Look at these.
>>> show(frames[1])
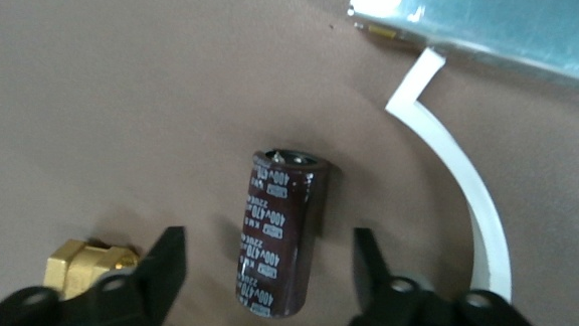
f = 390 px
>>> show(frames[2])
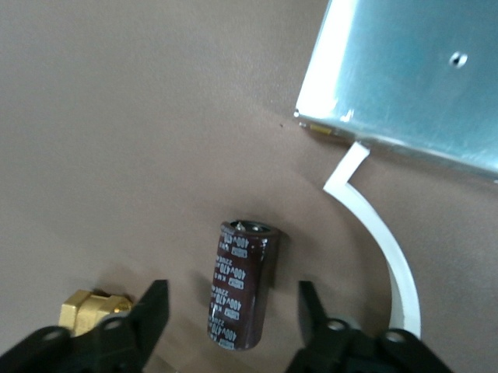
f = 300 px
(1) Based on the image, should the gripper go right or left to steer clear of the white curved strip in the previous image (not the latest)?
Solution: left
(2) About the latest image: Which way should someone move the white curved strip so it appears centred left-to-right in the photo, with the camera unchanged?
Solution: left
